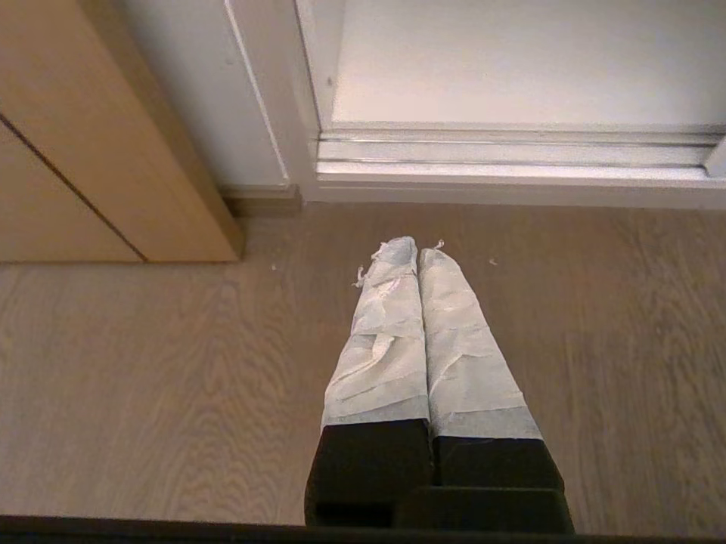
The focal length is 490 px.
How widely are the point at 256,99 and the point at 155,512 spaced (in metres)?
0.586

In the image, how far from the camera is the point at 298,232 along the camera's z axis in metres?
0.861

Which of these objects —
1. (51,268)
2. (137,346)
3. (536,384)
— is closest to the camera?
(536,384)

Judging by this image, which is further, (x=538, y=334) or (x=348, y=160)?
(x=348, y=160)

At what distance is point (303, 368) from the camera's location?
0.753 metres

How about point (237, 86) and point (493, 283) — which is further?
point (493, 283)

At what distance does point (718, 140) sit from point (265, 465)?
89.1 cm

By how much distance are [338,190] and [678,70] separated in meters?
0.649

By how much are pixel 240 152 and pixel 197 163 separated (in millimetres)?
118

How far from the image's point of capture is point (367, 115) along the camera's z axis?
862mm

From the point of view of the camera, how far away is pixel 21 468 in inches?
28.08

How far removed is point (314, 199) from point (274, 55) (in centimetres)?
31.8

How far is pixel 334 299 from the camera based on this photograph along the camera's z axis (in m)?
0.801

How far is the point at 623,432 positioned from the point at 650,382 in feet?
0.296

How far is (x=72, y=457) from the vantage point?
0.715 metres

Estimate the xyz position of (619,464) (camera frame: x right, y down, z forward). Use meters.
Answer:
(0.357, 0.268, 0.668)

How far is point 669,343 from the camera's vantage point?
0.740 meters

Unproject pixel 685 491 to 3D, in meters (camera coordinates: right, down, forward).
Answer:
(0.437, 0.298, 0.648)

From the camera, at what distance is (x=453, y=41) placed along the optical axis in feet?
3.032

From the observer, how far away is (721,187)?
2.587 feet

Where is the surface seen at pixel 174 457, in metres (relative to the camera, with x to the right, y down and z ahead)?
(-0.275, 0.271, 0.706)

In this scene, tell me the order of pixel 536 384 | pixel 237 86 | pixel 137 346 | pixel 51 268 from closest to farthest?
pixel 237 86 < pixel 536 384 < pixel 137 346 < pixel 51 268

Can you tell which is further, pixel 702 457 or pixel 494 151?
pixel 494 151
